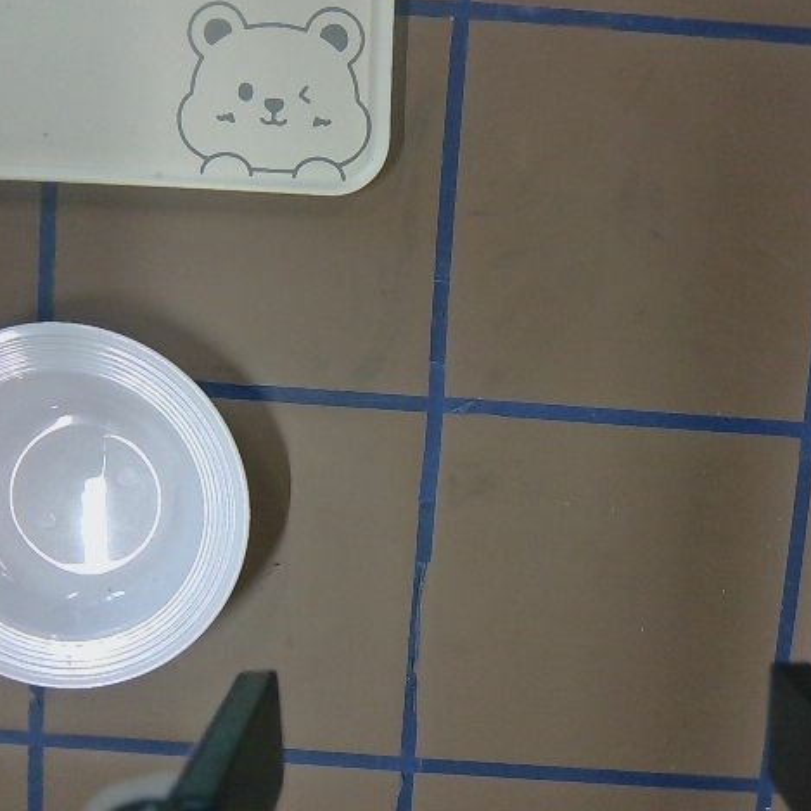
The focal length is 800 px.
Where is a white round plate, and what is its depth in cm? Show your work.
Pixel: (68, 505)
Edge pixels: (76, 324), (76, 687)
Apparent size = 687 − 324 = 363 px
True size ≈ 22.2 cm
Depth = focal length × true size / apparent size = 800 × 22.2 / 363 = 48.9 cm
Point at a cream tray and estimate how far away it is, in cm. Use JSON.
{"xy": [78, 85], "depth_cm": 48.4}
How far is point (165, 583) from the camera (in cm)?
49.9
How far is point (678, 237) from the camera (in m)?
0.497
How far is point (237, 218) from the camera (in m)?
0.495
